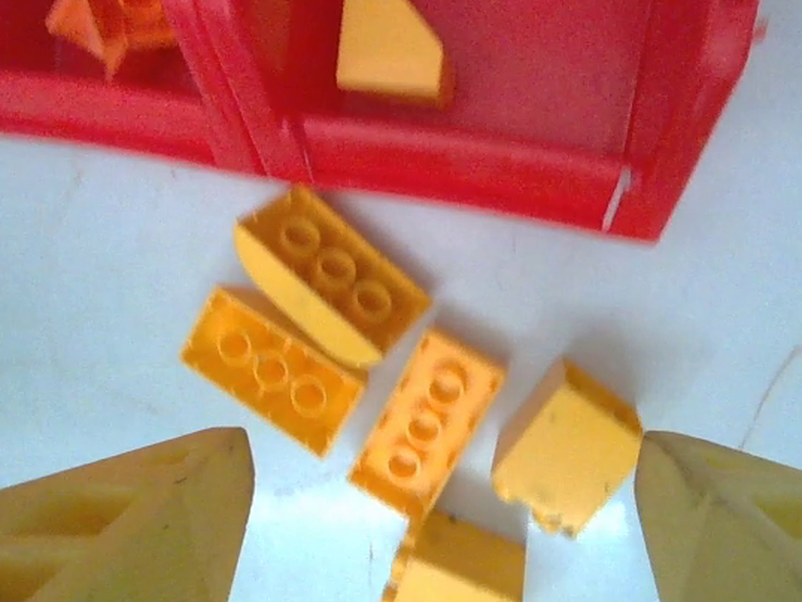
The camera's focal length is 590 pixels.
### Measuring horizontal pixel position from the image's left edge, is the orange lego at <447, 389> nearer to that edge than the yellow block at <315, 267>?
No.

### If some code reports x(the yellow brick at <447, 562>) > x(the yellow block at <315, 267>) for this photo, which way across the image, left or right, does its x-axis run?
Right.

### For a loop over y counting down from height-1 in top-left-origin pixel coordinates, which is reached first, the orange lego at <447, 389> or the yellow block at <315, 267>?
The orange lego.

